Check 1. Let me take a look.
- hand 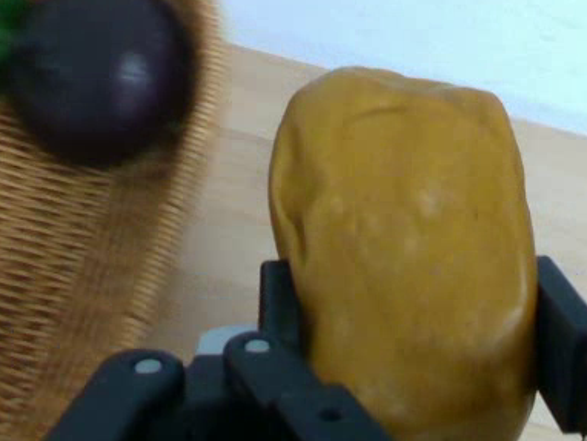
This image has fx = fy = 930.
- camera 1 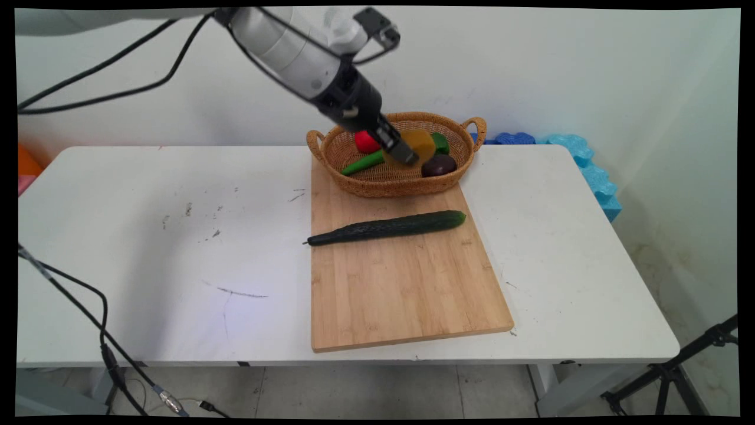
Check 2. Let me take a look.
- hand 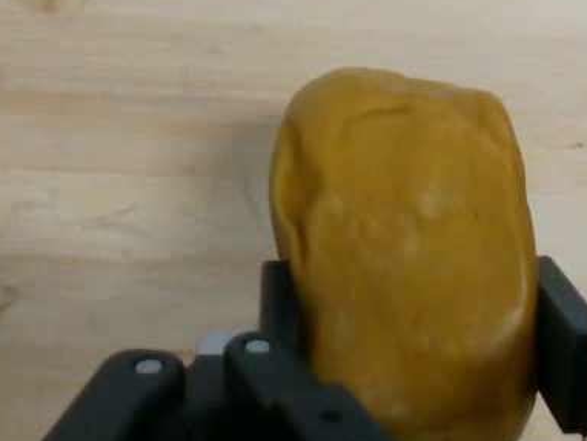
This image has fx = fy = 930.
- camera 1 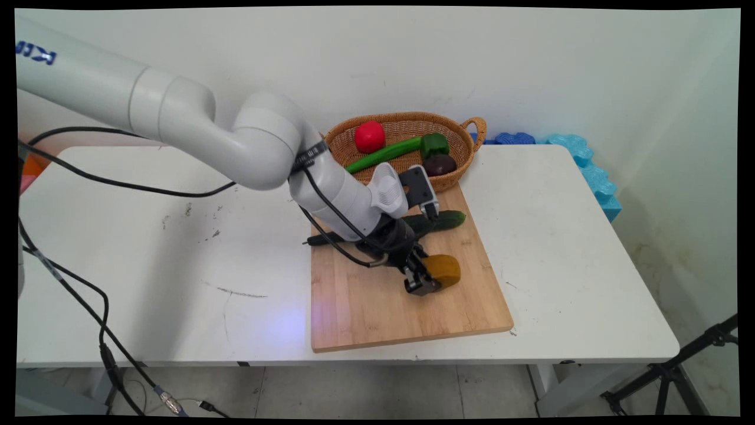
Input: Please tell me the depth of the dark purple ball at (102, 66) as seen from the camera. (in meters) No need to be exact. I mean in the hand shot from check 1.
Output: 0.37 m
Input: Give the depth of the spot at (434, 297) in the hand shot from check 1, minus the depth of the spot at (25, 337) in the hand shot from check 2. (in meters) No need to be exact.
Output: -0.08 m
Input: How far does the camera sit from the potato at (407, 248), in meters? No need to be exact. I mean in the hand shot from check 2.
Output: 0.17 m
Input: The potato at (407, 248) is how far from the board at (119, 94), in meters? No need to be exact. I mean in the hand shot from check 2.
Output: 0.12 m
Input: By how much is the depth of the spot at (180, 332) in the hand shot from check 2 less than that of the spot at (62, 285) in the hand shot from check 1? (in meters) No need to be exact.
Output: 0.15 m
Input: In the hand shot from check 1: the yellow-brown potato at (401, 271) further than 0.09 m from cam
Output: Yep
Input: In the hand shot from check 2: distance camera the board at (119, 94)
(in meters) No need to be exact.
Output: 0.27 m
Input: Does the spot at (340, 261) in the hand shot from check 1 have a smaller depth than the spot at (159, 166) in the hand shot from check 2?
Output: Yep
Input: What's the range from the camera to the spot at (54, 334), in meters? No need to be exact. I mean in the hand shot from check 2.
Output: 0.25 m
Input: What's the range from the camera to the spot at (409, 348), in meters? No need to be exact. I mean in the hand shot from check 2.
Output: 0.17 m
